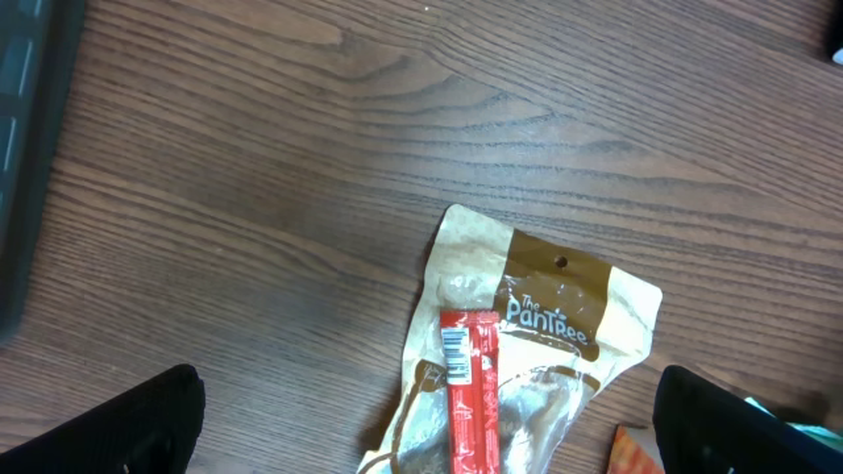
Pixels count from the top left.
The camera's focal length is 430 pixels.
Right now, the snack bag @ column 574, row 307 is 7 in from the gripper tips.
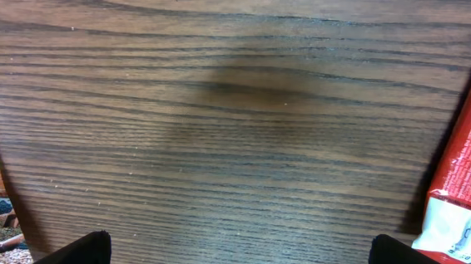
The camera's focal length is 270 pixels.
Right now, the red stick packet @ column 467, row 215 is 4 in from the gripper tips.
